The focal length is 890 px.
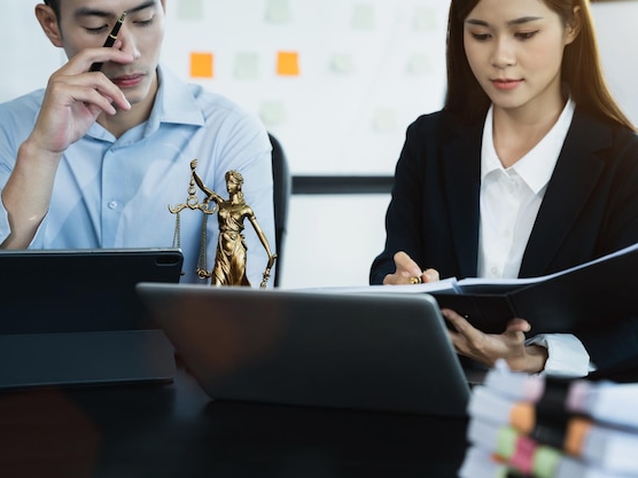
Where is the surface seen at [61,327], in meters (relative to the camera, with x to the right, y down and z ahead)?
(-0.31, 0.11, 1.09)

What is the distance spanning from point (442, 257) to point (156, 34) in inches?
28.8

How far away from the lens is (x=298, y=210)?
3899mm

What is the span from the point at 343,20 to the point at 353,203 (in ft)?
2.60

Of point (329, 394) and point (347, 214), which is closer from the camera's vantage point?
point (329, 394)

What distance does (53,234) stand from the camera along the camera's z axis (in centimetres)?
183

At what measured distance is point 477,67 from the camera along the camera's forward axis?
1671mm

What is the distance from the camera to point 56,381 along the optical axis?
1081mm

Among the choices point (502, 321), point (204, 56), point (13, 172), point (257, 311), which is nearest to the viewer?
point (257, 311)

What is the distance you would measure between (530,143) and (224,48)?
2.22m

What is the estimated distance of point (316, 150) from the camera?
3849 mm

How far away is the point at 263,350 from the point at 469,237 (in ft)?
2.86

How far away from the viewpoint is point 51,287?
3.44ft

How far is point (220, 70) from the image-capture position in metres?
3.73

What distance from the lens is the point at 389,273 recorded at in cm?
167

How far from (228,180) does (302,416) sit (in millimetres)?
415

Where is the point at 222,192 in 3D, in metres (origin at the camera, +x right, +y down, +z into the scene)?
(-0.20, -0.10, 1.85)

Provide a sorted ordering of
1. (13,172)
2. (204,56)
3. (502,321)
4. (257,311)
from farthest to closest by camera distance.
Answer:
1. (204,56)
2. (13,172)
3. (502,321)
4. (257,311)

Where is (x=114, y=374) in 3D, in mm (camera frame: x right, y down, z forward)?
(-251, 166, 1094)

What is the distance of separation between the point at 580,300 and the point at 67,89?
39.1 inches

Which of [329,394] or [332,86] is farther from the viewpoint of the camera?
[332,86]

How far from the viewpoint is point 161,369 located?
1.12 metres

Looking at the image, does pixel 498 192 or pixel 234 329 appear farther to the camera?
pixel 498 192
